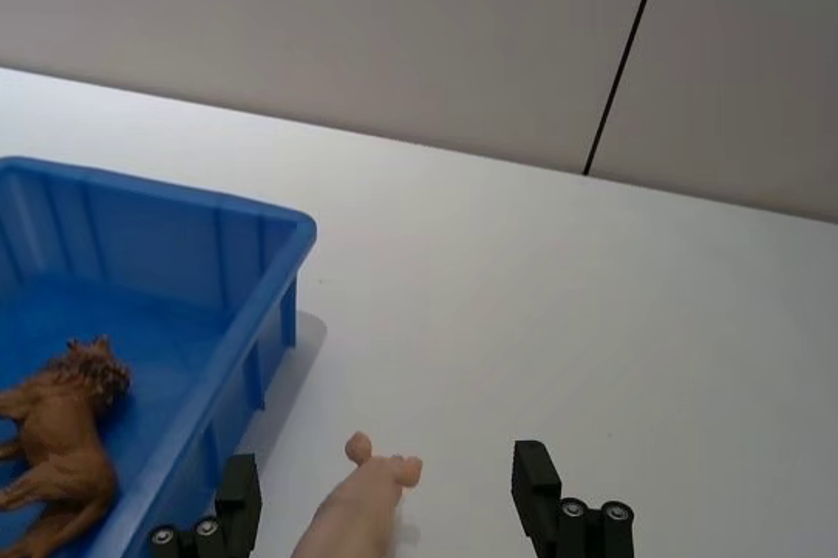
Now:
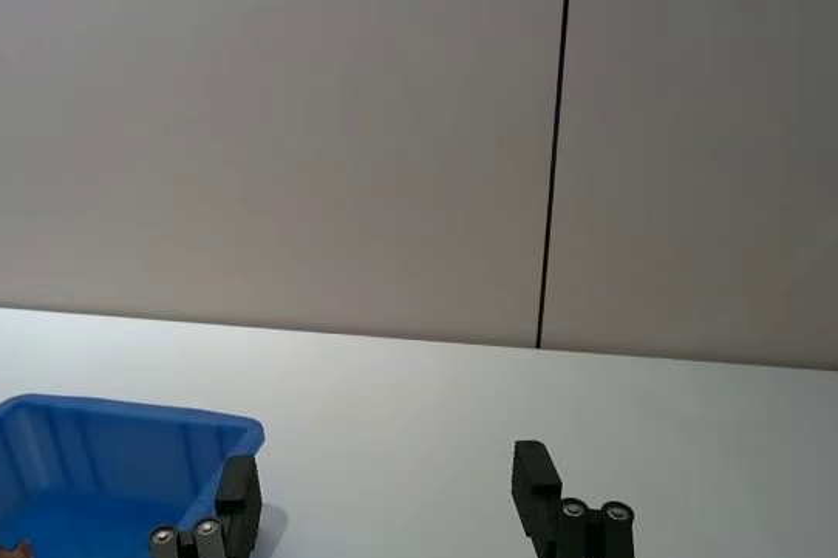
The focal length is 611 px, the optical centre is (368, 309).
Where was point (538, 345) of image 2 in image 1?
[587, 171]
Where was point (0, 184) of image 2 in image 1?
out of view
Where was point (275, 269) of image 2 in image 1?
[299, 47]
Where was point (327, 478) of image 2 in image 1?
[364, 290]
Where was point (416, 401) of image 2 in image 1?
[457, 217]
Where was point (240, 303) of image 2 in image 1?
[251, 85]
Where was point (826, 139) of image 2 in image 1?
out of view
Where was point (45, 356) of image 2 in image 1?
[20, 122]
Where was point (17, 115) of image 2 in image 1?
out of view
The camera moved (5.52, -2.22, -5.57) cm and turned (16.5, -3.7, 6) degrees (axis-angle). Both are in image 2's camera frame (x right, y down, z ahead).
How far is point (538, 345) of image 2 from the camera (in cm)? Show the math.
Match in image 1: (587, 171)
Lens distortion: small
Without the rotation = (587, 171) rotated by (-16.5, 3.7, -6) degrees = (619, 324)
Shift in x = 619 − 538 = 81 px
Pixels from centre = 619 − 368 = 251 px
Depth = (focal length × move right − pixels from centre × move ahead) ÷ shift = (611 × 5.52 − 251 × (-5.57)) ÷ 81 = (3372.72 − (-1398.07)) ÷ 81 = 4770.79 ÷ 81 = 58.9 cm
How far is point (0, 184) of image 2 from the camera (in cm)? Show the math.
Match in image 1: out of view, so can't triangulate
Depth ≈ 66.1 cm
